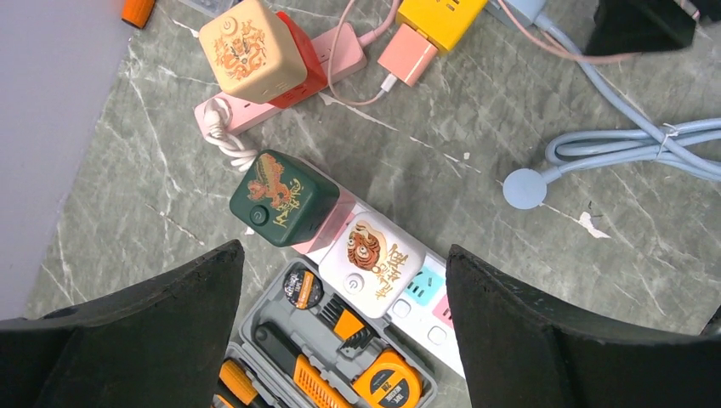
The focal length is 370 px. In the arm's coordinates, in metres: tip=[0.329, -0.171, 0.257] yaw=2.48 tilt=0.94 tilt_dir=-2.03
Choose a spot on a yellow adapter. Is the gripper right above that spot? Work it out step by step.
Yellow adapter: at (441, 19)
Going straight down, the gripper lands at: (390, 236)
Gap right in the image ~ 0.029 m
Gap up in the image ~ 0.184 m
Image right, in the arm's axes = (cos(yaw), sin(yaw)) = (cos(2.48), sin(2.48)) = (-0.789, 0.614)
Image up, in the arm's axes = (-sin(yaw), cos(yaw)) = (-0.614, -0.789)
Move = gap right * image right + gap up * image up = 0.029 * (-0.789, 0.614) + 0.184 * (-0.614, -0.789) = (-0.136, -0.127) m
Target = tip + move = (0.329, -0.171) + (-0.136, -0.127) = (0.193, -0.298) m
Distance to move = sqrt((-0.136)**2 + (-0.127)**2) = 0.186 m
Lined up (within 0.02 m)? 0.186 >= 0.02, so no
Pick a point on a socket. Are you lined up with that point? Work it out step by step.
Socket: at (251, 114)
Going straight down, the gripper lands at: (390, 236)
Gap right in the image ~ -0.176 m
Gap up in the image ~ 0.124 m
Image right, in the arm's axes = (cos(yaw), sin(yaw)) = (cos(2.48), sin(2.48)) = (-0.789, 0.614)
Image up, in the arm's axes = (-sin(yaw), cos(yaw)) = (-0.614, -0.789)
Move = gap right * image right + gap up * image up = -0.176 * (-0.789, 0.614) + 0.124 * (-0.614, -0.789) = (0.063, -0.206) m
Target = tip + move = (0.329, -0.171) + (0.063, -0.206) = (0.392, -0.377) m
Distance to move = sqrt(0.063**2 + (-0.206)**2) = 0.215 m
Lined up (within 0.02 m)? 0.215 >= 0.02, so no
